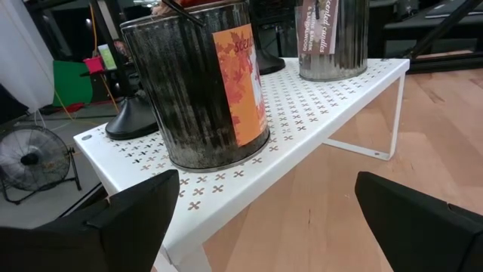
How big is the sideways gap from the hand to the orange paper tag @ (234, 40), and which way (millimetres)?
About 15 millimetres to the left, I think.
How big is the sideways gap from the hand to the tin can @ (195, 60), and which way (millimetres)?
About 34 millimetres to the left, I think.
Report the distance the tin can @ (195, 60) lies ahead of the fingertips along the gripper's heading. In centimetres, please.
The tin can @ (195, 60): 3.0 centimetres.
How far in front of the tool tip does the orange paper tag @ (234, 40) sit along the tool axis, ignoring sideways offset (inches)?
Around 1.5 inches to go.
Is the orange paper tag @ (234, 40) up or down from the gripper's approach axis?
It's up.
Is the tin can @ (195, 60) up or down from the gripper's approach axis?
Shift up.
